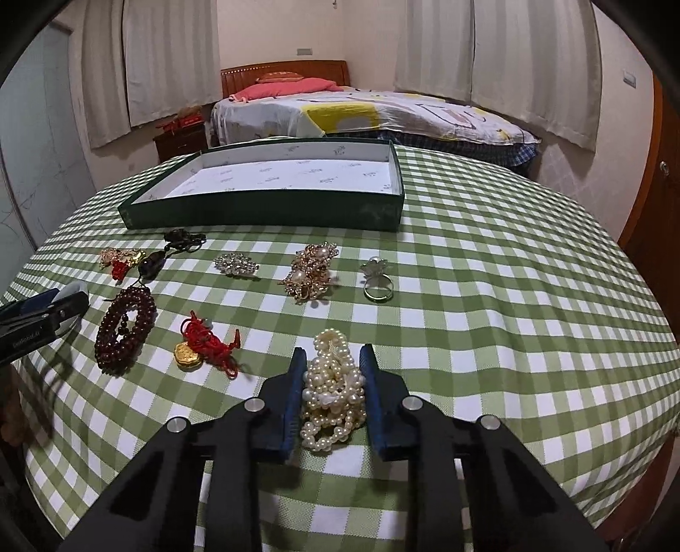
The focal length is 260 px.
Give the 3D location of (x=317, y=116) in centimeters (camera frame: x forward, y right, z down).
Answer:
(53.8, -3.5, -43.4)

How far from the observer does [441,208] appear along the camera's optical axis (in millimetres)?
248

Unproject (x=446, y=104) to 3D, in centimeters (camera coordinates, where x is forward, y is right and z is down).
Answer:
(107.9, 64.6, -105.3)

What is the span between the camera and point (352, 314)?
151 mm

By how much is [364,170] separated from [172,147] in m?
2.139

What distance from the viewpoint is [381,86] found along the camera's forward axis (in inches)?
74.14

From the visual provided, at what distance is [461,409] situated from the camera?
0.343 ft

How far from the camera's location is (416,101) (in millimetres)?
982

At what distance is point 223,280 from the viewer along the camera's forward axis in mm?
177

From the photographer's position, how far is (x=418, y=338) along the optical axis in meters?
0.137

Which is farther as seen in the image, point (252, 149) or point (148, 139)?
point (148, 139)

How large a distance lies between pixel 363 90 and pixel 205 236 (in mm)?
2576

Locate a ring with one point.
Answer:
(376, 280)

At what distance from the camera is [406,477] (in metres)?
0.084

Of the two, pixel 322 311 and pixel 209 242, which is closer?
pixel 322 311

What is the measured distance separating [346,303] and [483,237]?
15.4 cm

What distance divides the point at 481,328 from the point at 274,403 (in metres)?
0.123

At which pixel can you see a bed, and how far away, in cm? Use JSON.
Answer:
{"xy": [366, 115], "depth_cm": 57.9}

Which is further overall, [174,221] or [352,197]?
[174,221]
